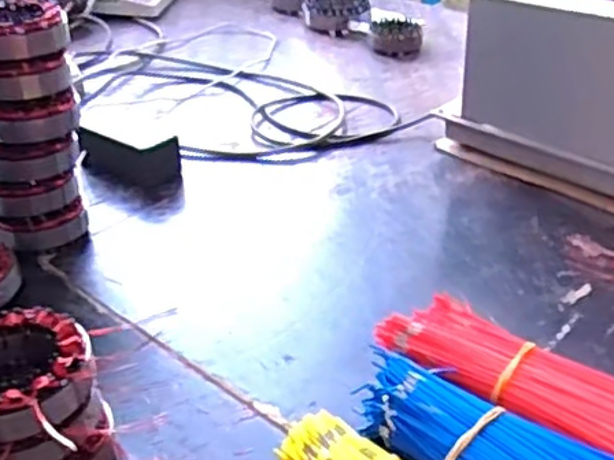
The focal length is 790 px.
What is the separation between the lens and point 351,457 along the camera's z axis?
507 mm

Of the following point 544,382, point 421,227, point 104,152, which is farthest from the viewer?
point 104,152

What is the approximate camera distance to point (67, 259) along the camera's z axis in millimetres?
788

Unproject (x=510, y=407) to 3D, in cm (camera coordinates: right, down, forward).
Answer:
(14.6, 12.7, 55.6)

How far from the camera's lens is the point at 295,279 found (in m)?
0.74

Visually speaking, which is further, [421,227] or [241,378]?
[421,227]

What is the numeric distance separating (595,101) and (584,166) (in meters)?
0.07

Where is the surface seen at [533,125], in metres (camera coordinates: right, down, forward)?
(0.251, -0.116, 0.854)

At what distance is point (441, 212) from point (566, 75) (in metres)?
0.19

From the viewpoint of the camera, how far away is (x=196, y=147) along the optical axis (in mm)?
979

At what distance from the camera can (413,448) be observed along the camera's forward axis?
1.722 ft

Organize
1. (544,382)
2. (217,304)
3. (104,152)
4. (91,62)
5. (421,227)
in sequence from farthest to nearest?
(91,62) → (104,152) → (421,227) → (217,304) → (544,382)

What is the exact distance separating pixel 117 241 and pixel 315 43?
1.950 feet

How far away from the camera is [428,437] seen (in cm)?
52.0

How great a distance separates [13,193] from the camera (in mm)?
747

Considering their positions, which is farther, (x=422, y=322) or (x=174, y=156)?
(x=174, y=156)

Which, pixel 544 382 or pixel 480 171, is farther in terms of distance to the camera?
pixel 480 171

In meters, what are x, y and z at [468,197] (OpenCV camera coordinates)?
(0.177, -0.035, 0.855)

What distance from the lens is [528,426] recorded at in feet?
1.73

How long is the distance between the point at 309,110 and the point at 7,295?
49.4 centimetres

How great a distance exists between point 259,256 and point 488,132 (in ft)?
1.02

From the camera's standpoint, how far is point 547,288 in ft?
2.32

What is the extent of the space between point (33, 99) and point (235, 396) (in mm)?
317
